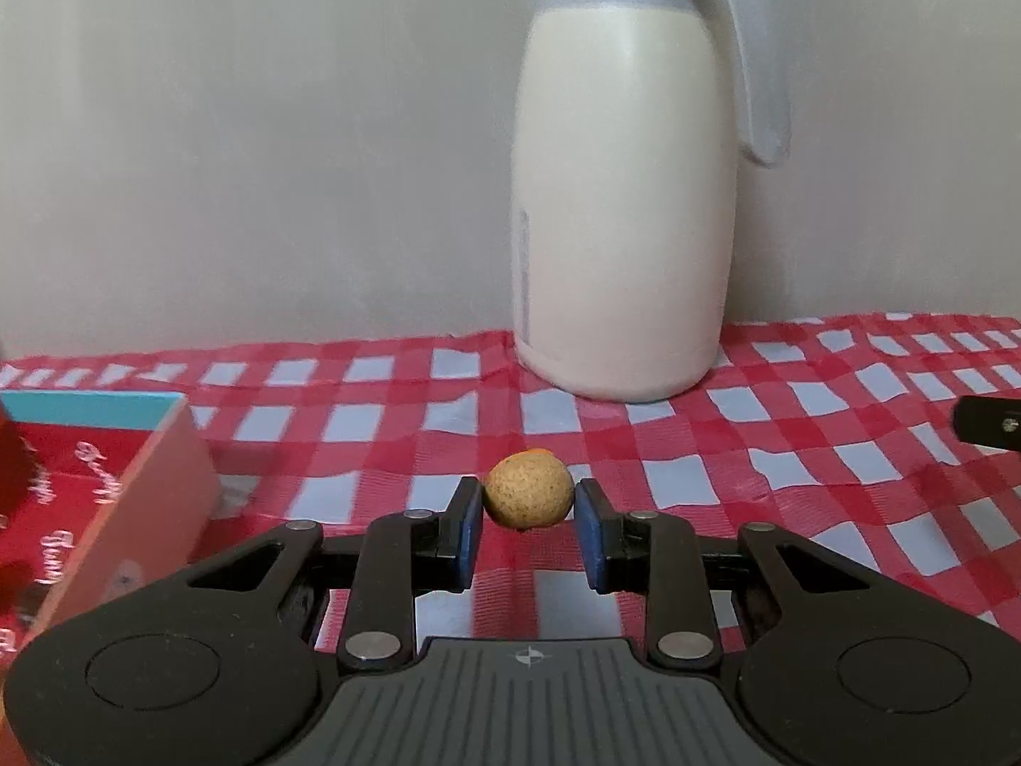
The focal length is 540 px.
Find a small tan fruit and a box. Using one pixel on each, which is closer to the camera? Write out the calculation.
Small tan fruit: pixel (528, 490), depth ≈ 14.7 cm
Box: pixel (88, 496), depth ≈ 21.1 cm
Compare the depths: 14.7 < 21.1
Closer: small tan fruit
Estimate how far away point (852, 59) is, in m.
0.331
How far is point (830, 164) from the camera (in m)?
0.374
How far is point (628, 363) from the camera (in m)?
0.284
